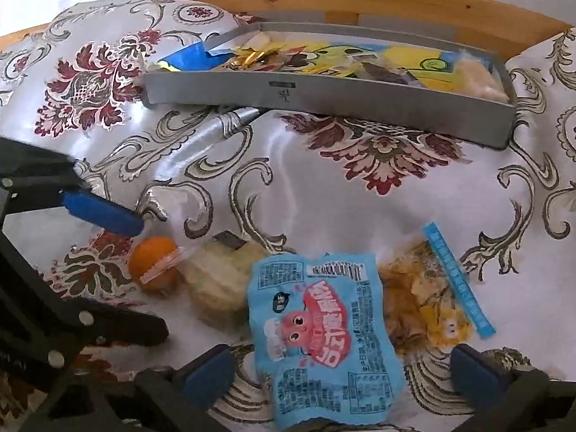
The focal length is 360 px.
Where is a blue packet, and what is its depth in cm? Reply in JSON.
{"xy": [326, 359], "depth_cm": 14.4}
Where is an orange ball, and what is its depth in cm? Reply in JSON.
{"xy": [154, 249], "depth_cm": 19.7}
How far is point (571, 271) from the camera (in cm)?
18.1
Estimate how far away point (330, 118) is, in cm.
27.7
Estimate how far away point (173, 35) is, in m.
0.36
